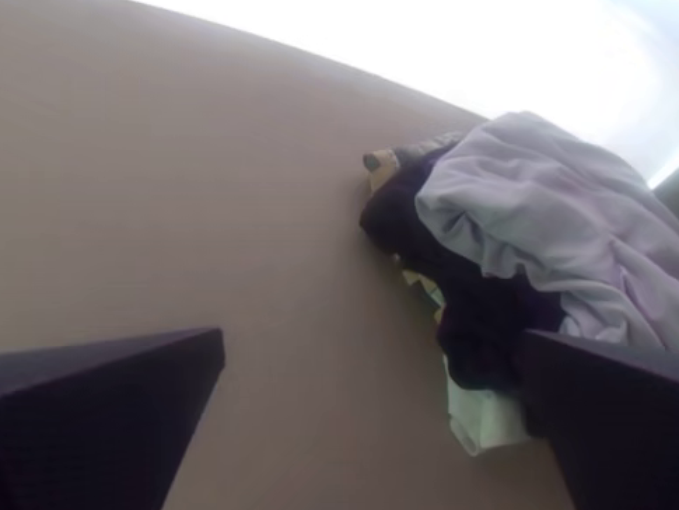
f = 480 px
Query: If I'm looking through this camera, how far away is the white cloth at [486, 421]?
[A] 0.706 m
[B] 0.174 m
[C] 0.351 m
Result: C
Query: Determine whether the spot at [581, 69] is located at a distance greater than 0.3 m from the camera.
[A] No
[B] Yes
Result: B
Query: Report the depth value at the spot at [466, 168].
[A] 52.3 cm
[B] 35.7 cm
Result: B
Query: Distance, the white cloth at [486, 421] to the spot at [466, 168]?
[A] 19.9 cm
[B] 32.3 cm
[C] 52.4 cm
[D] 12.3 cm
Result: A
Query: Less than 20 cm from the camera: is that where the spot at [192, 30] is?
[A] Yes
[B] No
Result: B
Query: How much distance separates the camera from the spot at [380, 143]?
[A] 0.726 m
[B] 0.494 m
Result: B
